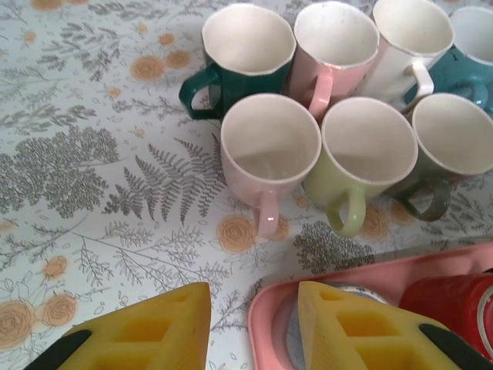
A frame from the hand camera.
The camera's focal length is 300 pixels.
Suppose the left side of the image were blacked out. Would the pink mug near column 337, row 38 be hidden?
no
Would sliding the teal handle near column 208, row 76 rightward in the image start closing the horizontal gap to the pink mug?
yes
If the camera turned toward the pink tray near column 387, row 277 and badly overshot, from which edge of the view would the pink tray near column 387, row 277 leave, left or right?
left
